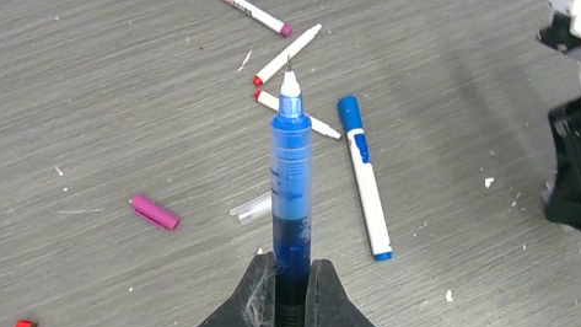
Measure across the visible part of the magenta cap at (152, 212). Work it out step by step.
Real span ≈ 4.3 cm
Opposite edges: (131, 199), (175, 226)
Span in pixels = sqrt((175 - 131)^2 + (226 - 199)^2) = 52 px
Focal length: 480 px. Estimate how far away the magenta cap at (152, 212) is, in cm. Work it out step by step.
Depth = focal length * real span / span in pixels = 480 * 4.3 / 52 = 39.7 cm
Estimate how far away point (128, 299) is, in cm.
38.5
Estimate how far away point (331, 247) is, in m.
0.40
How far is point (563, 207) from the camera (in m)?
0.38
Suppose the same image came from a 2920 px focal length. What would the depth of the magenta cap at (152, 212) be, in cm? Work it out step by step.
Depth = focal length * real span / span in pixels = 2920 * 4.3 / 52 = 241.5 cm
